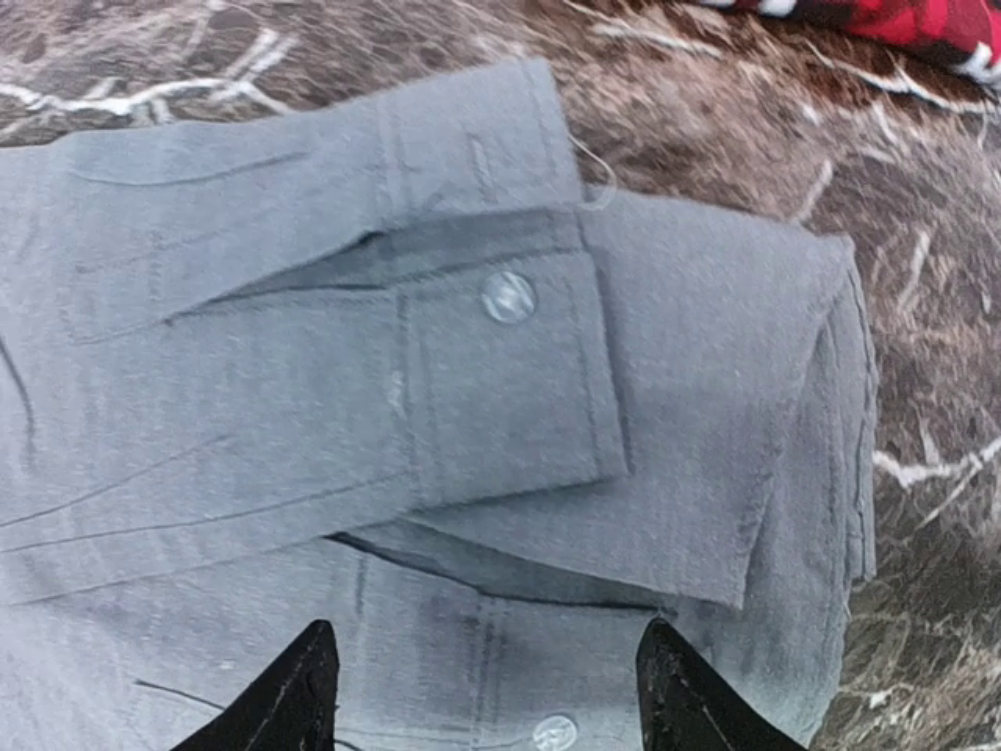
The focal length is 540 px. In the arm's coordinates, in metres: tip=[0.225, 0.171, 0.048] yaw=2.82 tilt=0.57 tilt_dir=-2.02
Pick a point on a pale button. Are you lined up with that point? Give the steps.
Pale button: at (560, 731)
Going straight down, the gripper lands at: (478, 604)
Offset right in the picture: about 0.021 m
Offset up in the picture: about -0.038 m
Picture right, in the arm's axes = (cos(yaw), sin(yaw)) = (cos(2.82), sin(2.82)) = (-0.949, 0.316)
Picture up, in the arm's axes = (-sin(yaw), cos(yaw)) = (-0.316, -0.949)
Move = offset right * picture right + offset up * picture up = 0.021 * (-0.949, 0.316) + (-0.038) * (-0.316, -0.949) = (-0.008, 0.043) m
New position = tip + move = (0.225, 0.171) + (-0.008, 0.043) = (0.217, 0.214) m
Distance to move = sqrt((-0.008)^2 + 0.043^2) = 0.044 m
Lined up (within 0.02 m)? 0.044 >= 0.02, so no
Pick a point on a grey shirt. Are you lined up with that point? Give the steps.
Grey shirt: at (363, 321)
Going straight down, the gripper lands at: (478, 604)
Offset right in the picture: about -0.028 m
Offset up in the picture: about 0.070 m
Picture right, in the arm's axes = (cos(yaw), sin(yaw)) = (cos(2.82), sin(2.82)) = (-0.949, 0.316)
Picture up, in the arm's axes = (-sin(yaw), cos(yaw)) = (-0.316, -0.949)
Move = offset right * picture right + offset up * picture up = -0.028 * (-0.949, 0.316) + 0.070 * (-0.316, -0.949) = (0.004, -0.075) m
New position = tip + move = (0.225, 0.171) + (0.004, -0.075) = (0.229, 0.096) m
Distance to move = sqrt(0.004^2 + (-0.075)^2) = 0.075 m
Lined up (within 0.02 m)? 0.075 >= 0.02, so no
